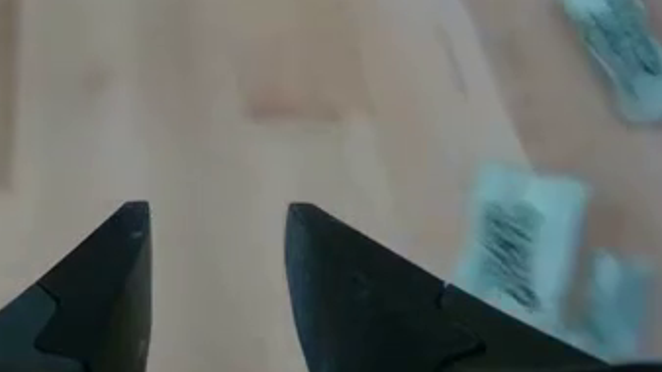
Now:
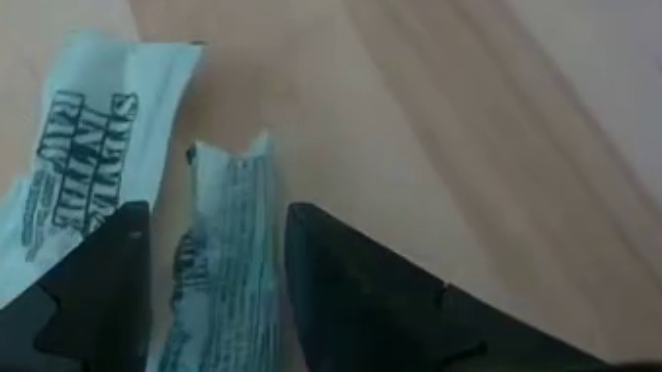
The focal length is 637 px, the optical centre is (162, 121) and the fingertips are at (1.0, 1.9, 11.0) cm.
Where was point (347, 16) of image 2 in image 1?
out of view
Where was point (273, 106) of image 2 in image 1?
[633, 235]
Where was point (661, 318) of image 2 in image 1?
out of view
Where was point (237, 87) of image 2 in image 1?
[604, 216]
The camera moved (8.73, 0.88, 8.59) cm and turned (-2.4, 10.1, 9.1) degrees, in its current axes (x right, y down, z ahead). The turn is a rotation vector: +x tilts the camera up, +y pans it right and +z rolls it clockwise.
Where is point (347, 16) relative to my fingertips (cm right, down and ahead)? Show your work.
Same point in image 1: out of view, so can't triangulate
Depth ≈ 13.5 cm
Right of the camera = (x - centre x) * depth / focal length = (347 - 162) * 13.5 / 637 = 3.9 cm
Down from the camera = (y - centre y) * depth / focal length = (16 - 121) * 13.5 / 637 = -2.2 cm
Offset = (right, down, depth) - fingertips = (3.9, -2.2, 13.5) - (1.0, 1.9, 11.0) = (2.9, -4.1, 2.5) cm
If I closed now, would that point be between the fingertips? no
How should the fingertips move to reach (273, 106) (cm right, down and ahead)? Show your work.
Same point in image 1: (633, 235)
Lens distortion: small
Without the rotation = (633, 235) rotated by (2.4, -10.1, -9.1) degrees = (485, 138)
Shift in x = 485 - 273 = 212 px
Pixels from centre = 485 - 162 = 323 px
Depth = (focal length * move right - pixels from centre * move ahead) / shift = (637 * 8.73 - 323 * 8.59) / 212 = (5561.01 - 2774.57) / 212 = 2786.44 / 212 = 13.1 cm
Right of the camera = (x - centre x) * depth / focal length = (273 - 162) * 13.1 / 637 = 2.3 cm
Down from the camera = (y - centre y) * depth / focal length = (106 - 121) * 13.1 / 637 = -0.3 cm
Offset = (right, down, depth) - fingertips = (2.3, -0.3, 13.1) - (1.0, 1.9, 11.0) = (1.3, -2.2, 2.1) cm
If I closed now, would that point be between the fingertips? no
